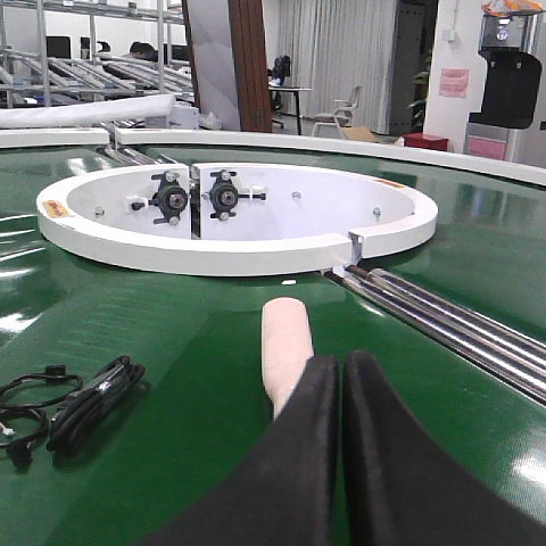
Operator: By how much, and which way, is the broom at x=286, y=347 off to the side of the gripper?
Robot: Left by 35 millimeters
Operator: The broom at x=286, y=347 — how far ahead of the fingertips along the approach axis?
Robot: About 256 millimeters
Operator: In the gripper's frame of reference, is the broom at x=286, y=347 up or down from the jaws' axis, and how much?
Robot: Down by 140 millimeters
